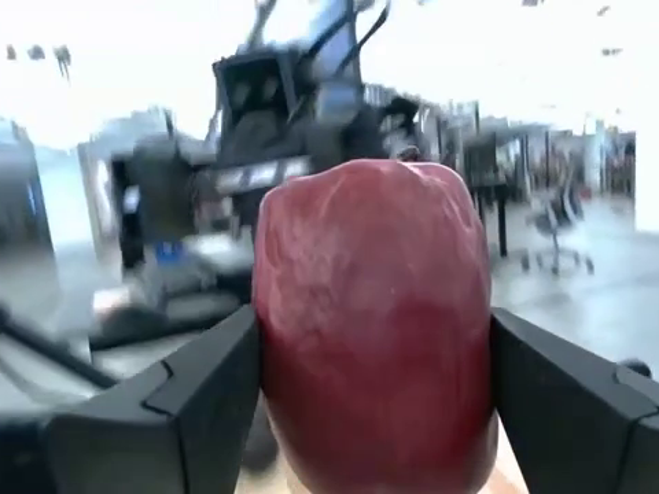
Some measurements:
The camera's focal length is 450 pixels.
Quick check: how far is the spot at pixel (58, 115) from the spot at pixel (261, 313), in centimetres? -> 497.9 centimetres
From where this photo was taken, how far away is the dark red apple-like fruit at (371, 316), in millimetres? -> 90 millimetres
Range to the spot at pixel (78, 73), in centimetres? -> 410.3 centimetres
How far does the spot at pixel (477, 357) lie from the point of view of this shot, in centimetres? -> 9.3 centimetres
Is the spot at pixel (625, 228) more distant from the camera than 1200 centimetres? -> no
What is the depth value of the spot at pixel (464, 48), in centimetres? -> 460.7 centimetres
